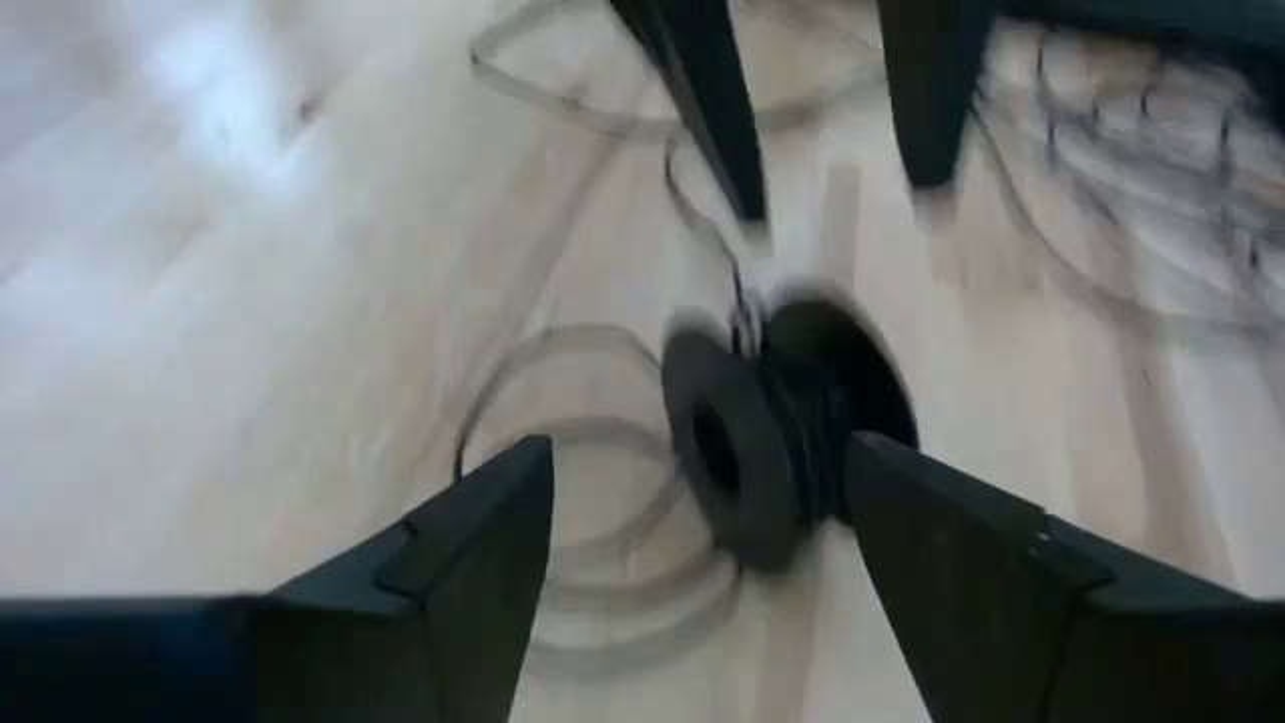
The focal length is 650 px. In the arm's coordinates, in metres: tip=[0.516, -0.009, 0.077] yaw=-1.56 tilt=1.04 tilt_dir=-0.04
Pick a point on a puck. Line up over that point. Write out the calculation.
Puck: at (774, 452)
Going straight down, the gripper lands at: (657, 616)
Offset right in the image ~ 0.022 m
Offset up in the image ~ 0.022 m
Image right, in the arm's axes = (cos(yaw), sin(yaw)) = (cos(-1.56), sin(-1.56)) = (0.011, -1.000)
Image up, in the arm's axes = (-sin(yaw), cos(yaw)) = (1.000, 0.011)
Move = offset right * image right + offset up * image up = 0.022 * (0.011, -1.000) + 0.022 * (1.000, 0.011) = (0.022, -0.022) m
Goal = tip + move = (0.516, -0.009) + (0.022, -0.022) = (0.538, -0.031) m
Distance to move = sqrt(0.022**2 + (-0.022)**2) = 0.031 m
Lined up already (within 0.02 m)? 0.031 >= 0.02, so no
